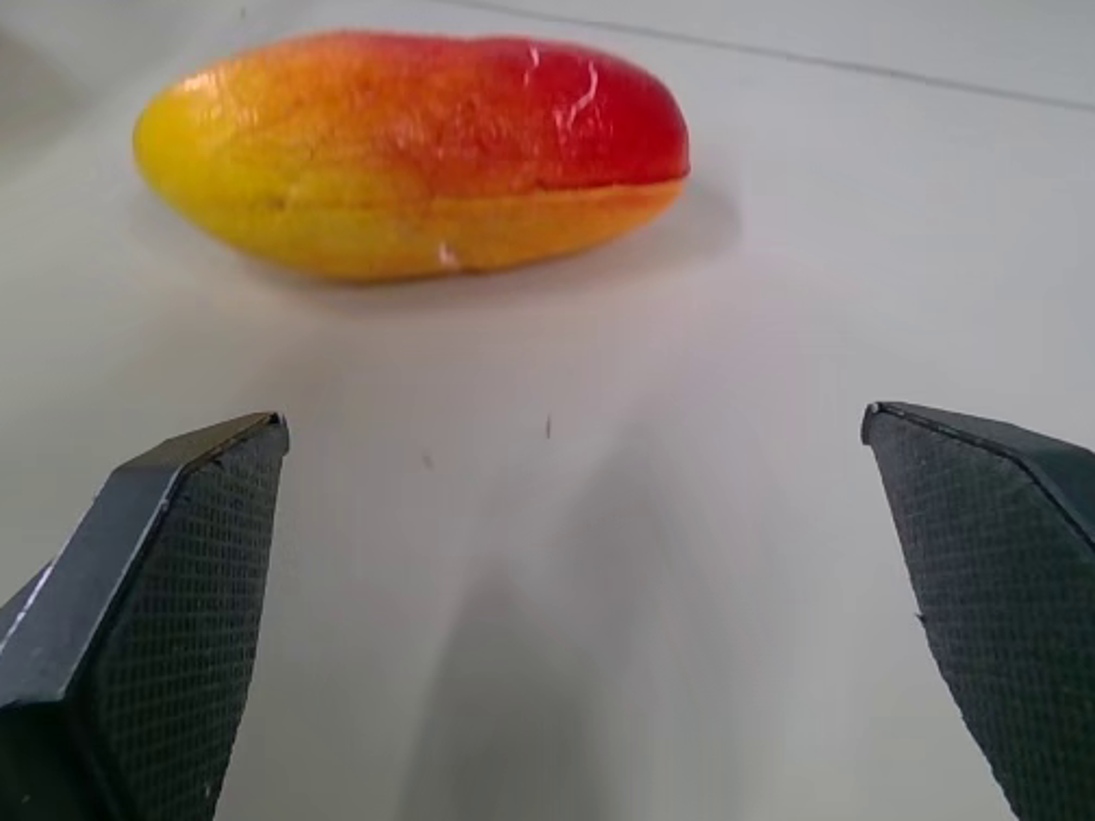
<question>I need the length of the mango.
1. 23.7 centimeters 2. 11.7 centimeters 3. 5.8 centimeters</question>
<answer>2</answer>
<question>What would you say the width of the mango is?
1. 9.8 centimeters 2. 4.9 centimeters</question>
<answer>2</answer>
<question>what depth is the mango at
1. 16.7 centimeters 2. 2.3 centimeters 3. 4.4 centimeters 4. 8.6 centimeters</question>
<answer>1</answer>
